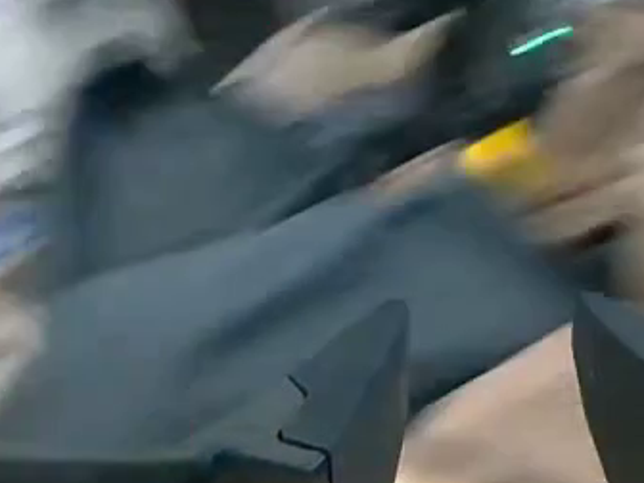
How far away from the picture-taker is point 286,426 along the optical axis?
0.06 meters

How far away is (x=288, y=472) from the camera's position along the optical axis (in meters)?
0.05

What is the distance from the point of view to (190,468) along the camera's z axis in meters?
0.04

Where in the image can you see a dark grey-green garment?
[246, 309]

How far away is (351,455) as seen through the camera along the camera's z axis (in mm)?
66

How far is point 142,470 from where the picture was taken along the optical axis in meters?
0.04

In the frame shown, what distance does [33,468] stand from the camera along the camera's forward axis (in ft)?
0.12

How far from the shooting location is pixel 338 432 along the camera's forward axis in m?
0.06

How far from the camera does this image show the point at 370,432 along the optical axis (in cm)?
7.4
